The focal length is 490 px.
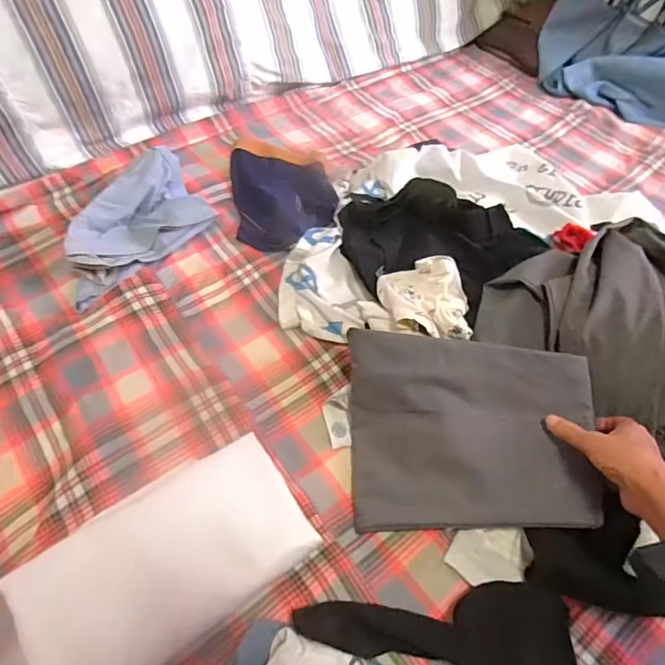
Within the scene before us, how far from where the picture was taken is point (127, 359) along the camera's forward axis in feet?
2.048

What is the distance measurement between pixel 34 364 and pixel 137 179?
319mm

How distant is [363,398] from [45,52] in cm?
70.7

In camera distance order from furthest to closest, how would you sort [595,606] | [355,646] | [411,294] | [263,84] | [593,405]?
[263,84]
[411,294]
[593,405]
[595,606]
[355,646]

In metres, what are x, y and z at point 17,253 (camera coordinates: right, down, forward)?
(-0.473, -0.119, 0.730)

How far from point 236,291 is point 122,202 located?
21.8cm

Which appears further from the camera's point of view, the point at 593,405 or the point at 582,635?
the point at 593,405

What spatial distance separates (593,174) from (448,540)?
79.7 cm

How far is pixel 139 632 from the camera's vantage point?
1.473 ft

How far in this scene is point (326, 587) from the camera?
0.488 metres

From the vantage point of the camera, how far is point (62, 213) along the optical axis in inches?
30.87

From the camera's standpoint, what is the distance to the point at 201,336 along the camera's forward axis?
65.6 centimetres

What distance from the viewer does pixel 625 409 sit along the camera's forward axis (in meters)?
0.530

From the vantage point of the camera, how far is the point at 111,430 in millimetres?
559

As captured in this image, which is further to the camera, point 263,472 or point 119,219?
point 119,219

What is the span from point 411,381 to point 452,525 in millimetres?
154

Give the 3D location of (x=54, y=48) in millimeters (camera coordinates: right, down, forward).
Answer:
(-423, -431, 739)

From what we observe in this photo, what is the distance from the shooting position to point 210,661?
1.477ft

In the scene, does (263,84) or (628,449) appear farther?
(263,84)

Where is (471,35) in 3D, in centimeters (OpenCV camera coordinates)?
(35.2, -75.2, 123.0)

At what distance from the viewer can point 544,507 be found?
0.487 m

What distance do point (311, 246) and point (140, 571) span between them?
46.5 centimetres

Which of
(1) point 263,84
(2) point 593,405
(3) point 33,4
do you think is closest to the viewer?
(2) point 593,405
